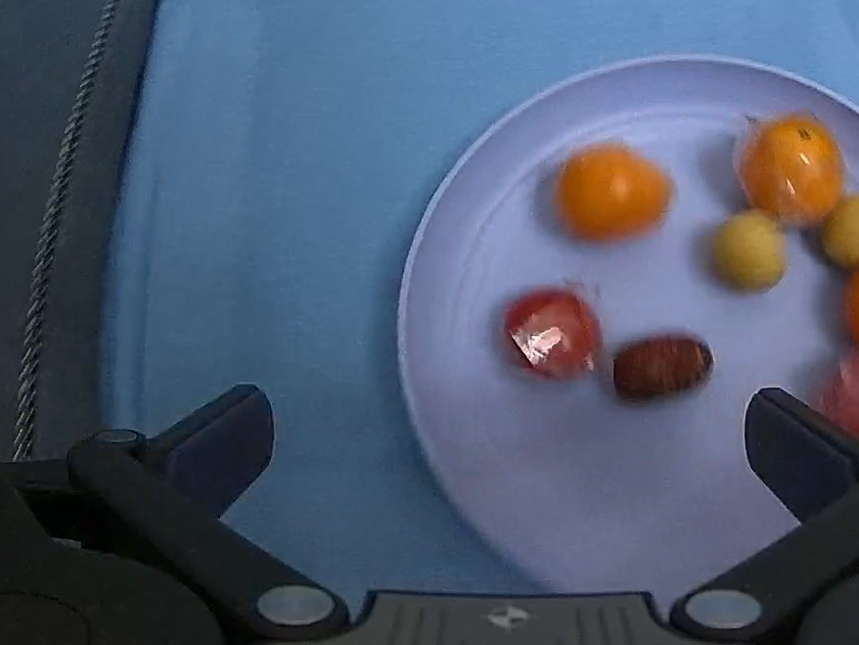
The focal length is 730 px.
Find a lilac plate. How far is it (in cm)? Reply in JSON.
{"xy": [633, 519], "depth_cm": 21.6}
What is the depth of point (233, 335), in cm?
26.0
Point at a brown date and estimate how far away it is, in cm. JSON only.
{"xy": [661, 367], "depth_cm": 22.3}
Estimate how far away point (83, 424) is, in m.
0.235
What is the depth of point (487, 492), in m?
0.215
